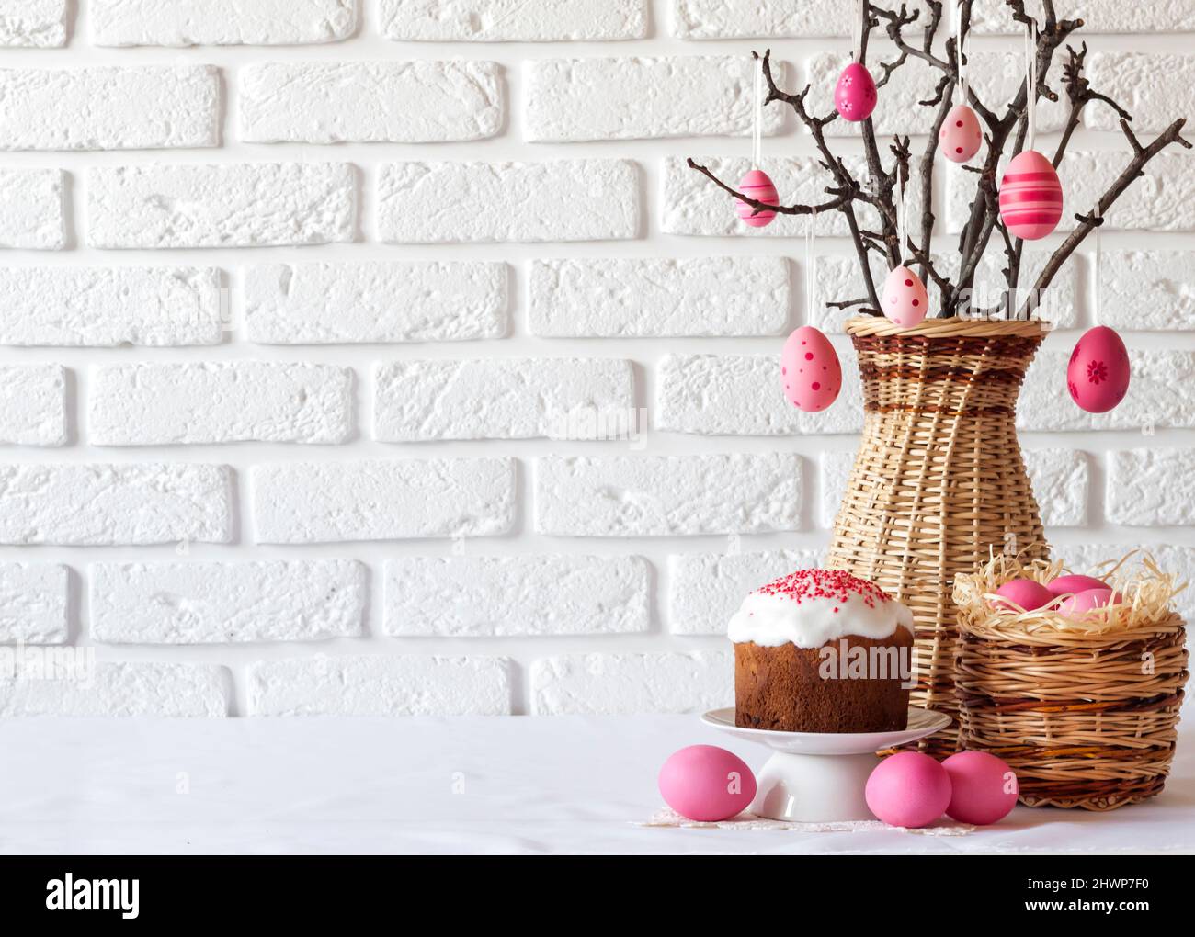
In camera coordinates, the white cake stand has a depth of 1.19 m.
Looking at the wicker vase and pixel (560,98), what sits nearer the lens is the wicker vase.
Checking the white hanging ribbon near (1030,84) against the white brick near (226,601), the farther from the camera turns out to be the white brick.
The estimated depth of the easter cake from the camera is 1.19 m.
